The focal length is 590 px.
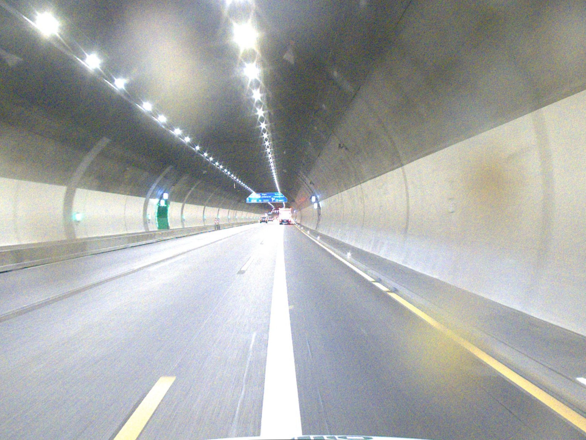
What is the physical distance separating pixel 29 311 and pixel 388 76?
10104 mm

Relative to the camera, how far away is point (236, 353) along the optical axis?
6734 millimetres

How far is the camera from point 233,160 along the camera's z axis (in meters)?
71.6

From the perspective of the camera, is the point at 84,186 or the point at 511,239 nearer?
the point at 511,239

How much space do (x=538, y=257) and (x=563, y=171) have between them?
1417 millimetres

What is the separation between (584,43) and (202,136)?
143ft

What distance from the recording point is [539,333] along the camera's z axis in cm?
754

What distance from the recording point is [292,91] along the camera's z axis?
26733 millimetres

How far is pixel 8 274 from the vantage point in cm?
1498

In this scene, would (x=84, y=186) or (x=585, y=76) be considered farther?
(x=84, y=186)

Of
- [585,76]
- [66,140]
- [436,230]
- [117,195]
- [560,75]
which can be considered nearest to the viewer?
[585,76]

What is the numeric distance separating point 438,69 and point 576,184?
4.78m

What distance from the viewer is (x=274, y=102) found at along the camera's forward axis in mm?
31244

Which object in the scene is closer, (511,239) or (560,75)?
(560,75)

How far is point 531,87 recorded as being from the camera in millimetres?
8966

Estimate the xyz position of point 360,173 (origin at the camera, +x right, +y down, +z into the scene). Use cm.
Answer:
(318, -206, 2767)

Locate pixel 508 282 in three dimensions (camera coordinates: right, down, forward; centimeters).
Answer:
(370, 103, 1015)

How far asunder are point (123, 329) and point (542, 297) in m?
6.03

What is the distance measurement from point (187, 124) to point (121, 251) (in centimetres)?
1916

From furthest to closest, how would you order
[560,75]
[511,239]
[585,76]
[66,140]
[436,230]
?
[66,140]
[436,230]
[511,239]
[560,75]
[585,76]

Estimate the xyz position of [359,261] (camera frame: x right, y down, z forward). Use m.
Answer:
(2.23, 1.35, 19.90)

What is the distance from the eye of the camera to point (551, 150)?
29.2ft

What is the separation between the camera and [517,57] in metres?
9.04
